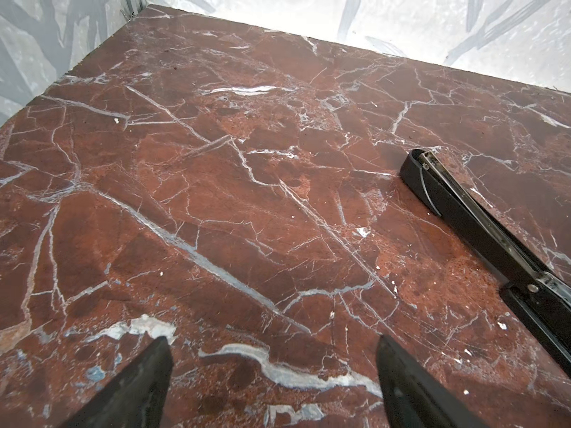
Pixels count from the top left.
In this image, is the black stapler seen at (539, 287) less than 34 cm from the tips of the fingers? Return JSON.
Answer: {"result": true}
